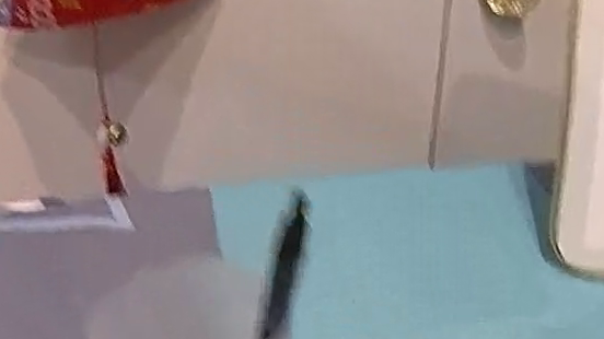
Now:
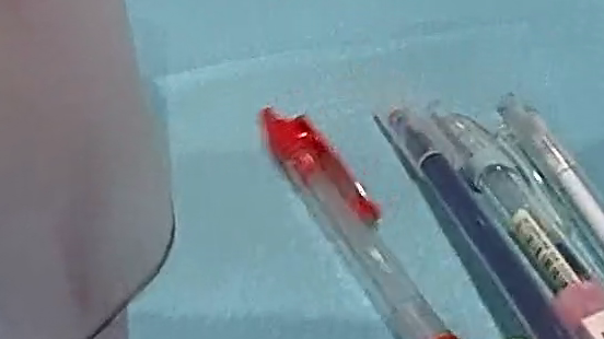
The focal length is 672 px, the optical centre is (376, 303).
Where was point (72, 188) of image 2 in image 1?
out of view
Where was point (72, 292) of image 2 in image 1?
out of view
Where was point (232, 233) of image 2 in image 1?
out of view
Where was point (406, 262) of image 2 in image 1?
out of view
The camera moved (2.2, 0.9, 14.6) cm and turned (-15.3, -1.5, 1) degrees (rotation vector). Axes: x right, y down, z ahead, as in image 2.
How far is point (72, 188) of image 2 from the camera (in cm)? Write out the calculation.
In image 1: out of view, so can't triangulate
Estimated depth ≈ 12.4 cm
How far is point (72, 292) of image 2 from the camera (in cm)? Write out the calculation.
In image 1: out of view, so can't triangulate
Estimated depth ≈ 14.0 cm
